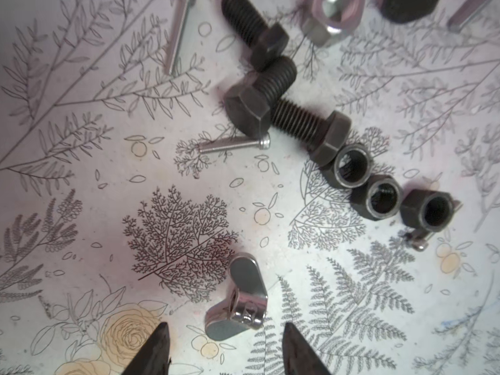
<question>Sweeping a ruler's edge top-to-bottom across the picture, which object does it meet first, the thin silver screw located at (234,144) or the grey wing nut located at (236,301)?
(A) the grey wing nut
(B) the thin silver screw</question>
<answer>B</answer>
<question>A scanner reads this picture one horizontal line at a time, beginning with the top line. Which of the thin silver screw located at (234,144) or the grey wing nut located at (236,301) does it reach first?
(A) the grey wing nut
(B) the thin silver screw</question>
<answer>B</answer>
